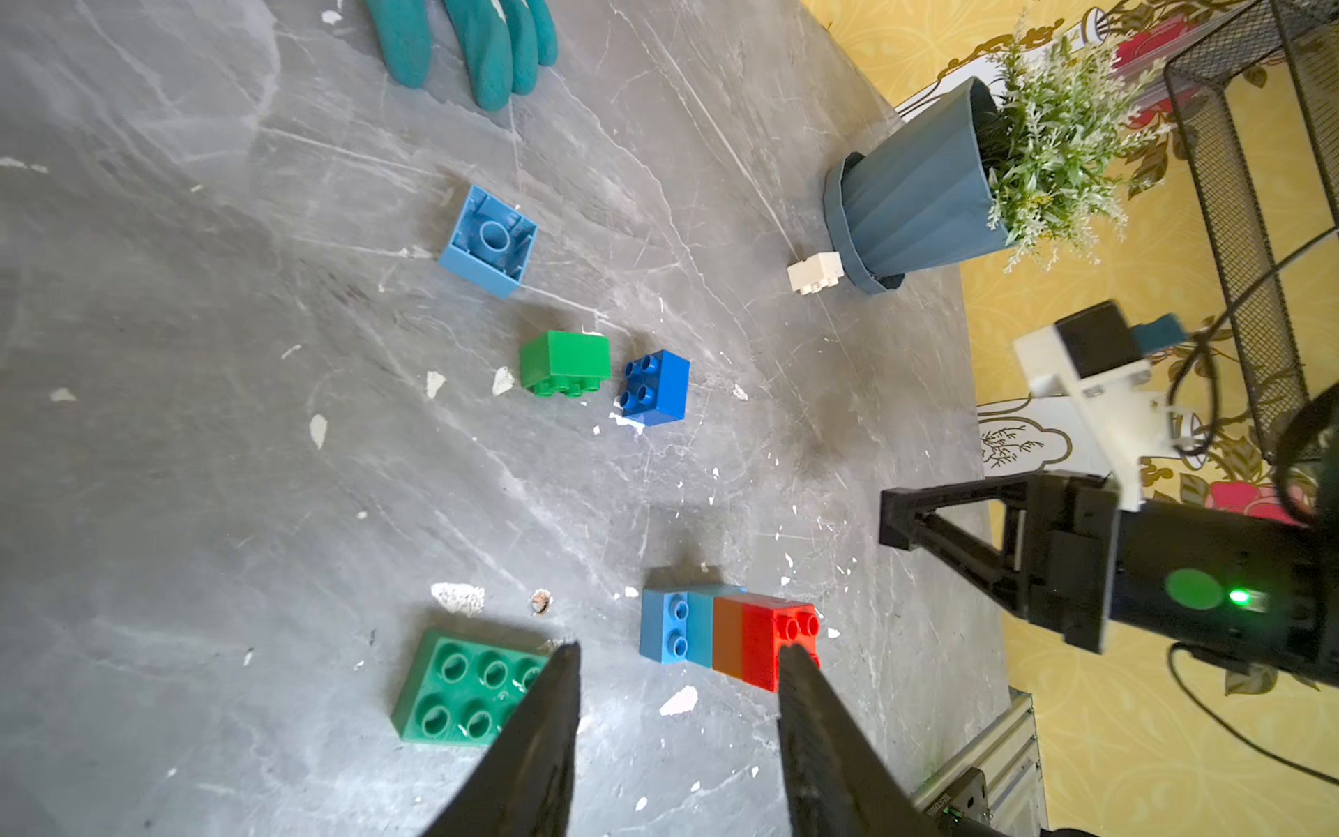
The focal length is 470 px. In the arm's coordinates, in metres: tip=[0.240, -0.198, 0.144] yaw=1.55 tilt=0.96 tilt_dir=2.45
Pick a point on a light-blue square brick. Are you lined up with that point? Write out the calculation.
Light-blue square brick: pixel (489, 239)
Spot straight below the gripper: (457, 595)
Gap right in the image ≈ -0.005 m (as if seen from straight overhead; perspective puts the point's pixel right of the landing spot)
Gap up in the image ≈ 0.144 m
Image right, in the arm's axes = (cos(yaw), sin(yaw)) = (cos(1.55), sin(1.55)) = (0.021, 1.000)
Image up, in the arm's axes = (-sin(yaw), cos(yaw)) = (-1.000, 0.021)
Move = gap right × image right + gap up × image up = -0.005 × (0.021, 1.000) + 0.144 × (-1.000, 0.021) = (-0.144, -0.002) m
New position = tip + move = (0.240, -0.198) + (-0.144, -0.002) = (0.096, -0.200) m
Length of the move = √((-0.144)² + (-0.002)²) = 0.144 m
Lined up (within 0.02 m)? 0.144 ≥ 0.02, so no
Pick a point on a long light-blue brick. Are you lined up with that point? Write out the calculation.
Long light-blue brick: pixel (677, 626)
Spot straight below the gripper: (457, 595)
Gap right in the image ≈ 0.103 m
Gap up in the image ≈ -0.022 m
Image right, in the arm's axes = (cos(yaw), sin(yaw)) = (cos(1.55), sin(1.55)) = (0.021, 1.000)
Image up, in the arm's axes = (-sin(yaw), cos(yaw)) = (-1.000, 0.021)
Move = gap right × image right + gap up × image up = 0.103 × (0.021, 1.000) + (-0.022) × (-1.000, 0.021) = (0.024, 0.103) m
New position = tip + move = (0.240, -0.198) + (0.024, 0.103) = (0.264, -0.095) m
Length of the move = √(0.024² + 0.103²) = 0.106 m
Lined up (within 0.02 m)? 0.106 ≥ 0.02, so no
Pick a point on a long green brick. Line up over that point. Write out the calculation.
Long green brick: pixel (464, 684)
Spot straight below the gripper: (457, 595)
Gap right in the image ≈ 0.000 m
Gap up in the image ≈ -0.027 m
Image right, in the arm's axes = (cos(yaw), sin(yaw)) = (cos(1.55), sin(1.55)) = (0.021, 1.000)
Image up, in the arm's axes = (-sin(yaw), cos(yaw)) = (-1.000, 0.021)
Move = gap right × image right + gap up × image up = 0.000 × (0.021, 1.000) + (-0.027) × (-1.000, 0.021) = (0.027, -0.001) m
New position = tip + move = (0.240, -0.198) + (0.027, -0.001) = (0.267, -0.199) m
Length of the move = √(0.027² + (-0.001)²) = 0.027 m
Already lined up (within 0.02 m)? 0.027 ≥ 0.02, so no
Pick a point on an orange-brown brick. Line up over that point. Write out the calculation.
Orange-brown brick: pixel (727, 637)
Spot straight below the gripper: (457, 595)
Gap right in the image ≈ 0.110 m
Gap up in the image ≈ -0.023 m
Image right, in the arm's axes = (cos(yaw), sin(yaw)) = (cos(1.55), sin(1.55)) = (0.021, 1.000)
Image up, in the arm's axes = (-sin(yaw), cos(yaw)) = (-1.000, 0.021)
Move = gap right × image right + gap up × image up = 0.110 × (0.021, 1.000) + (-0.023) × (-1.000, 0.021) = (0.025, 0.110) m
New position = tip + move = (0.240, -0.198) + (0.025, 0.110) = (0.265, -0.088) m
Length of the move = √(0.025² + 0.110²) = 0.113 m
Already lined up (within 0.02 m)? 0.113 ≥ 0.02, so no
